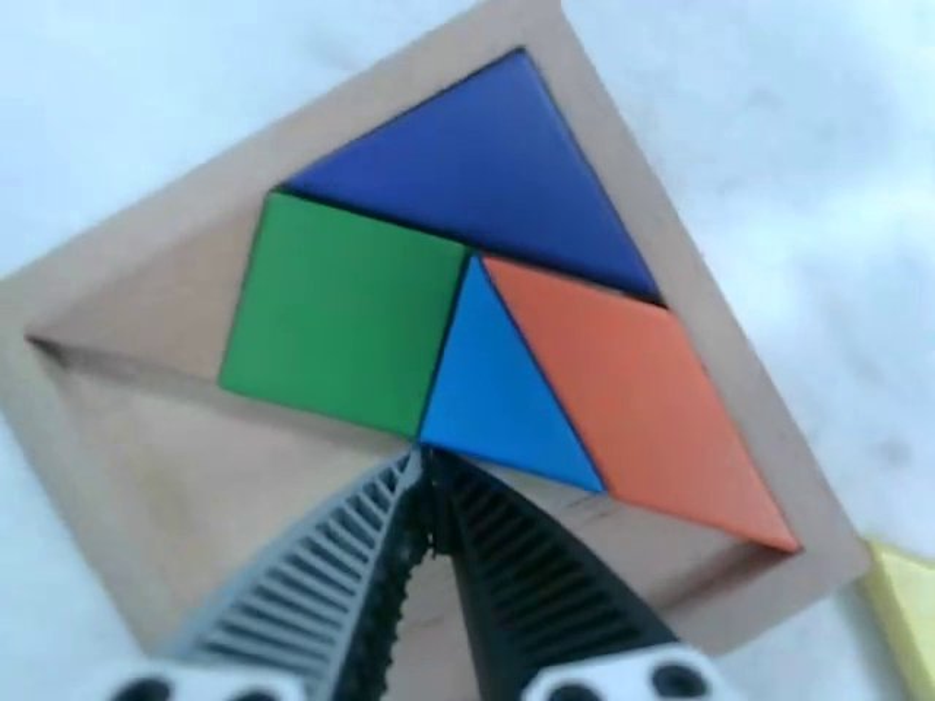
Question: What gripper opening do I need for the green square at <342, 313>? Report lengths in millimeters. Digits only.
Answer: 38

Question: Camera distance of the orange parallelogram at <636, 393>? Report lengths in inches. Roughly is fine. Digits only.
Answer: 5

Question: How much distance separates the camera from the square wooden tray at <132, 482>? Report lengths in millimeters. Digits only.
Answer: 124

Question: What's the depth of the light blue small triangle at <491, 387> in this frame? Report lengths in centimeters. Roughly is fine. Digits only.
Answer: 12

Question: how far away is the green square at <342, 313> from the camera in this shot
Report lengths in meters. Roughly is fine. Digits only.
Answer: 0.12

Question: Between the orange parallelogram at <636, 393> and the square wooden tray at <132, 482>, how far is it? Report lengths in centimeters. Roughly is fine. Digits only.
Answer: 10

